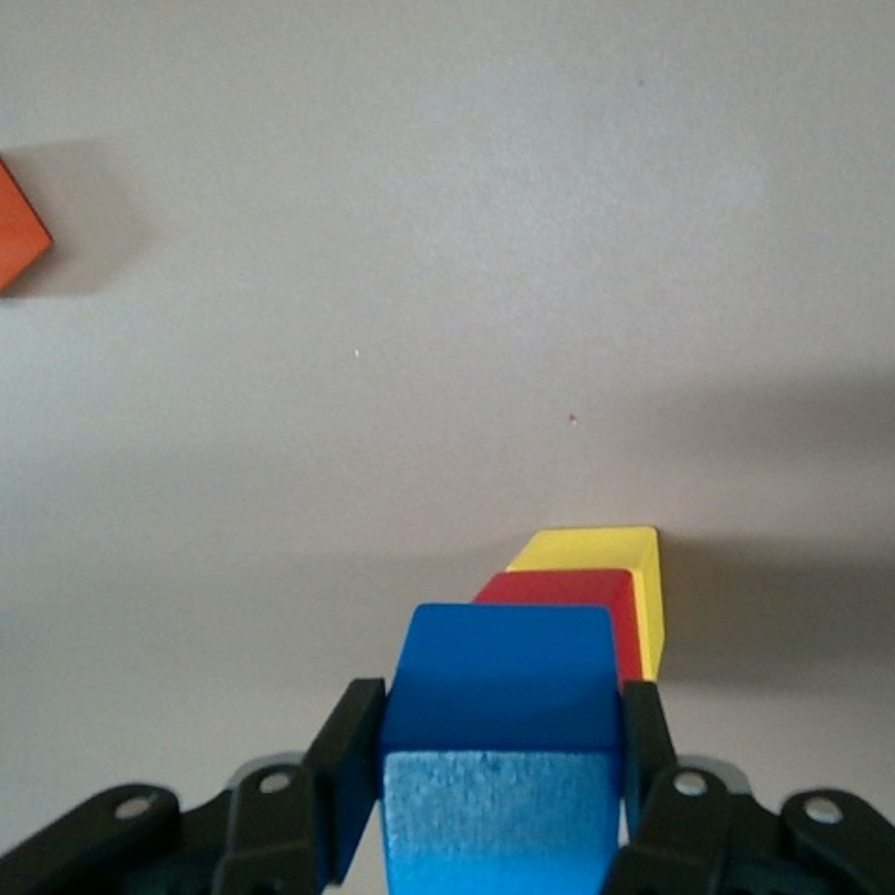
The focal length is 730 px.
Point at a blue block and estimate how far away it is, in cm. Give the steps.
Position in the image: (503, 731)
Endpoints: (382, 755), (620, 755)
Size in pixels = 620 - 382 = 238 px
Real size ≈ 4.3 cm
Depth = focal length × real size / size in pixels = 730 × 4.3 / 238 = 13.2 cm
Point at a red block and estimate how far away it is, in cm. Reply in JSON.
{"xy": [540, 586], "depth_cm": 23.6}
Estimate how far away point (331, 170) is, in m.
0.291
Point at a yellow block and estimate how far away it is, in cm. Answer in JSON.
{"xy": [557, 548], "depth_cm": 28.2}
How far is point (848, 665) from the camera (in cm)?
28.7
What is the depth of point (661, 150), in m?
0.261
